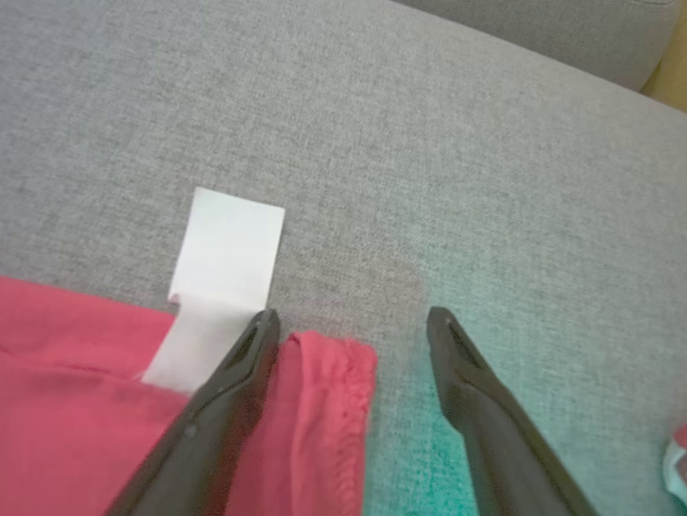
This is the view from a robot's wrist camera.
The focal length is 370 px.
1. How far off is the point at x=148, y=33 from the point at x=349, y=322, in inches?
5.0 in
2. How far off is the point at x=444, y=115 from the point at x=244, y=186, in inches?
3.4 in
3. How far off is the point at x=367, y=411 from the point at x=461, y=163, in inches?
3.8 in
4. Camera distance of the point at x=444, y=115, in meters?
0.151 m
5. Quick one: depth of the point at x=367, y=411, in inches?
3.7 in
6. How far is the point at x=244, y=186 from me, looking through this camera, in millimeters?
118 mm
